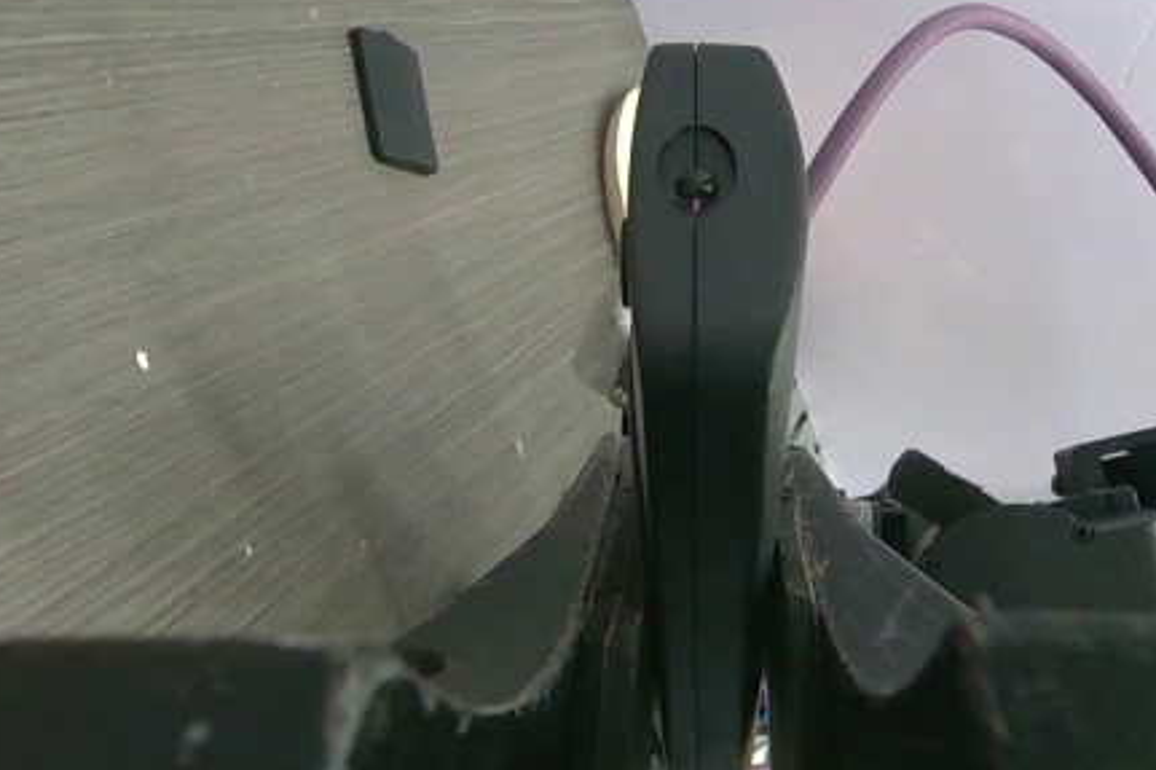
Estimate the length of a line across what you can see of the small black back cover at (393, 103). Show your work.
Real size ≈ 5.9 cm
Endpoints: (380, 32), (406, 169)
Size in pixels = √((406 - 380)² + (169 - 32)²) = 139 px
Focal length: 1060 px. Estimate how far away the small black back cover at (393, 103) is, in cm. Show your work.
Depth = focal length × real size / size in pixels = 1060 × 5.9 / 139 = 45.0 cm
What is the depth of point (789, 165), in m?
0.081
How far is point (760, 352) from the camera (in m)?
0.077
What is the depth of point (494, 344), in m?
0.459
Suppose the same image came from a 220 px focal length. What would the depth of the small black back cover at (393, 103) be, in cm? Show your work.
Depth = focal length × real size / size in pixels = 220 × 5.9 / 139 = 9.3 cm
